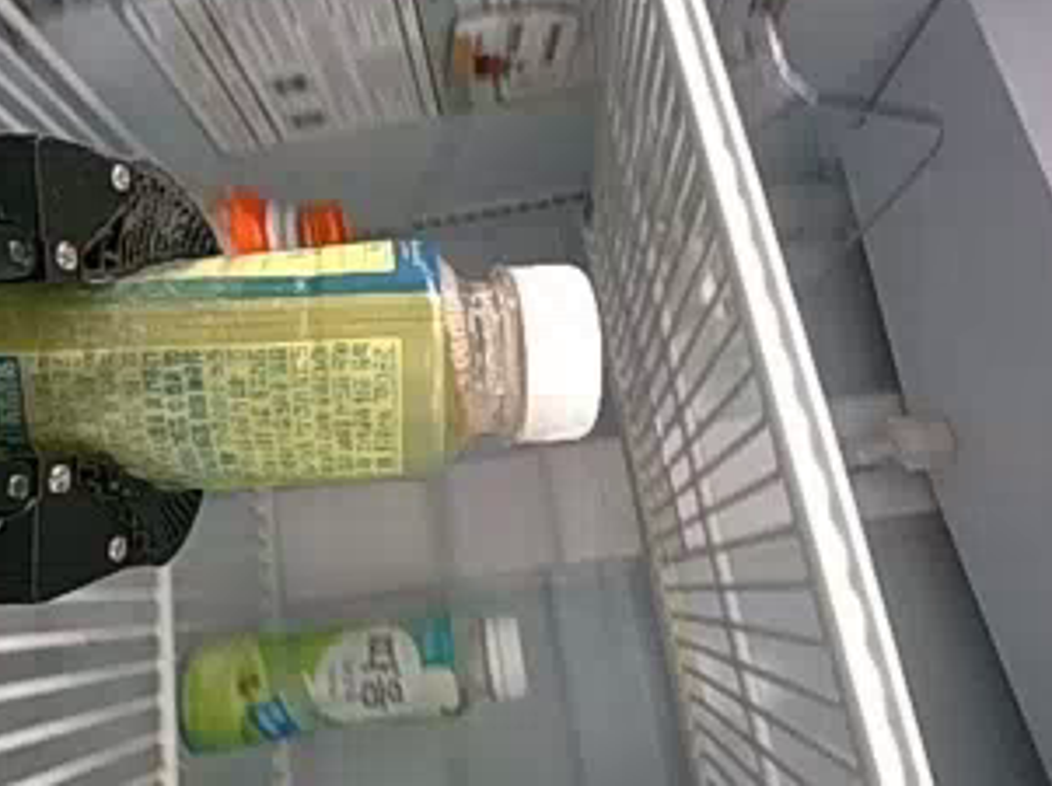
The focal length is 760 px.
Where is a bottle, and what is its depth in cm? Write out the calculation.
Position in the image: (274, 686)
Edges: (179, 701), (518, 649)
Apparent size = √((518 - 179)² + (701 - 649)²) = 343 px
Real size ≈ 17.2 cm
Depth = focal length × real size / apparent size = 760 × 17.2 / 343 = 38.1 cm
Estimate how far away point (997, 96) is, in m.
0.396
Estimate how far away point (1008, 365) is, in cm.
42.1
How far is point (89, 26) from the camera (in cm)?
37.2
